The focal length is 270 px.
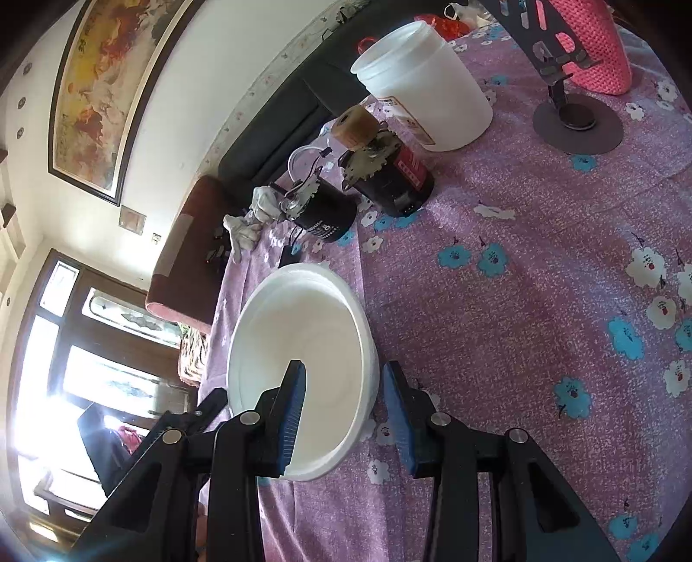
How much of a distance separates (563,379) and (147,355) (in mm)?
3407

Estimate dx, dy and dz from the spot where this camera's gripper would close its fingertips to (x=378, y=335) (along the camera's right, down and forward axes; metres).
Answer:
(0.026, -0.010, 0.063)

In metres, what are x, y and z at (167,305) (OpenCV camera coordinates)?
(-0.866, 0.037, 1.125)

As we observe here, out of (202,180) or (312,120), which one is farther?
(202,180)

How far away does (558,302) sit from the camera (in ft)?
0.34

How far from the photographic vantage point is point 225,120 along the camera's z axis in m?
1.23

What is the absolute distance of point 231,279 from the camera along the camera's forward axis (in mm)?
508

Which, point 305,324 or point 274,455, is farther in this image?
point 305,324

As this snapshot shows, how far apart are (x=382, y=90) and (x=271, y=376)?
0.26 metres

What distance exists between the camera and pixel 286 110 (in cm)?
104.0

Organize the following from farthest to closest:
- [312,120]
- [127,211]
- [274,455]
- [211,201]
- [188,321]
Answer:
[127,211] > [211,201] > [188,321] > [312,120] > [274,455]

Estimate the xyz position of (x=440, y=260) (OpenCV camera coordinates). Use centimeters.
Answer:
(6.8, -2.6, 17.3)

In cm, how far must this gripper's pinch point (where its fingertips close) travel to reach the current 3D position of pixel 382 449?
7.3

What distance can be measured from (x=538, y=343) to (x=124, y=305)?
3.58 meters

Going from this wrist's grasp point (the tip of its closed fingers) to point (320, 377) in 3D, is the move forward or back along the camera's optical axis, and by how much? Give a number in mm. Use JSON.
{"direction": "forward", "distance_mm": 82}

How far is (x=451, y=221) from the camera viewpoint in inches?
6.93

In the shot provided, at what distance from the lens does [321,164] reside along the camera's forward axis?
0.24 meters

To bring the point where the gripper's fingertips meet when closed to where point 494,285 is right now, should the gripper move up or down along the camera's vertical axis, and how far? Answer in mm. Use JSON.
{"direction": "up", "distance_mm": 44}

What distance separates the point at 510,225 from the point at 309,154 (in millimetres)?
208

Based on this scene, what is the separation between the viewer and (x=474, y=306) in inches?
5.69

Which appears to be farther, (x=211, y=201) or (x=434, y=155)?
(x=211, y=201)

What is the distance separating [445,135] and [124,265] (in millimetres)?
3394

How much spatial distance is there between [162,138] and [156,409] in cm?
273.5

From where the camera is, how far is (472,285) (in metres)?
0.15

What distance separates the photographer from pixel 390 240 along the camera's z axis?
0.22 m

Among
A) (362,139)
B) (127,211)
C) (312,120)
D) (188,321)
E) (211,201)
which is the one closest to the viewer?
(362,139)

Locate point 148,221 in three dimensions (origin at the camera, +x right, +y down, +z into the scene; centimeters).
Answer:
(-172.7, -69.4, 185.3)
